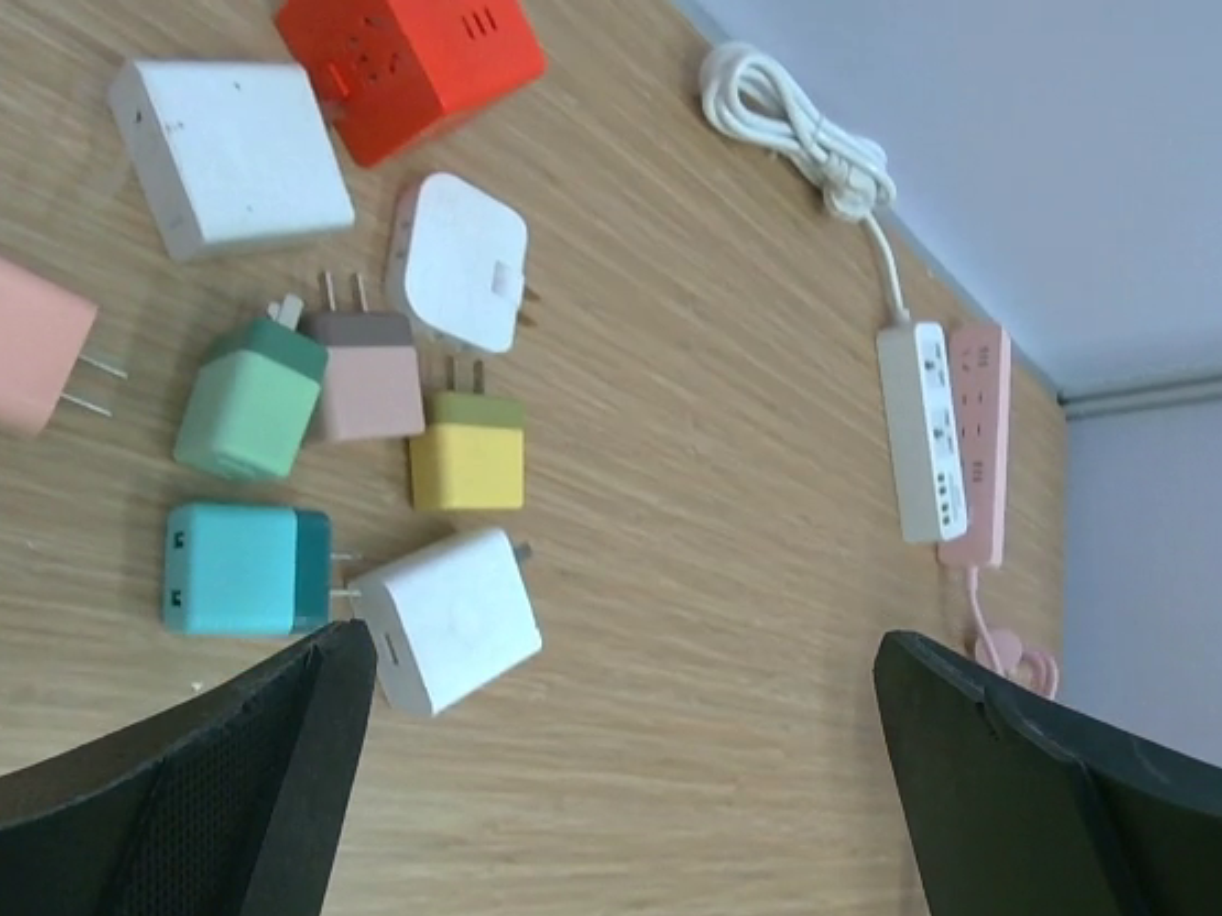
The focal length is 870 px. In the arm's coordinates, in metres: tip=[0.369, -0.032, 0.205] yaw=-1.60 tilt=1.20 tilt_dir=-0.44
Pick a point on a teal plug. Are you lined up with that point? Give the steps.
Teal plug: pixel (256, 390)
Spot straight below the gripper: (206, 647)
Offset right in the image ≈ -0.005 m, ignoring height (the point only appears right of the landing spot because of the viewpoint)
Offset up in the image ≈ 0.075 m
Image right, in the arm's axes = (cos(yaw), sin(yaw)) = (cos(-1.60), sin(-1.60)) = (-0.029, -1.000)
Image up, in the arm's axes = (-sin(yaw), cos(yaw)) = (1.000, -0.029)
Move = offset right × image right + offset up × image up = -0.005 × (-0.029, -1.000) + 0.075 × (1.000, -0.029) = (0.075, 0.003) m
Goal = tip + move = (0.369, -0.032) + (0.075, 0.003) = (0.444, -0.029) m
Distance to move = √(0.075² + 0.003²) = 0.075 m
Lined up (within 0.02 m)? 0.075 ≥ 0.02, so no
